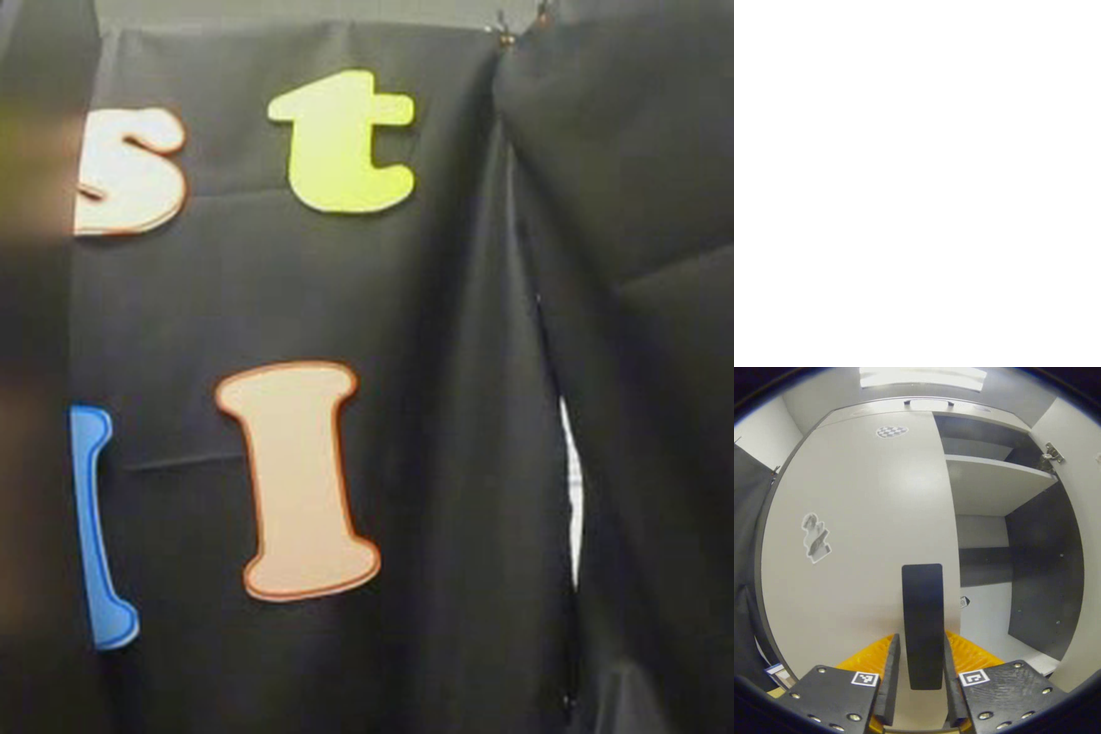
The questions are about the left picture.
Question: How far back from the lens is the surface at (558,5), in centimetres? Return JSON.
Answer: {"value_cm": 99.6}

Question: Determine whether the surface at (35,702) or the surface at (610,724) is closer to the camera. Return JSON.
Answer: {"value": "surface at (35,702)"}

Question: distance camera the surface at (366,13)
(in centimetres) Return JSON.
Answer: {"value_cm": 118.2}

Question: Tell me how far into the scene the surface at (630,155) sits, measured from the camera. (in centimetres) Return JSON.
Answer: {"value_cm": 74.5}

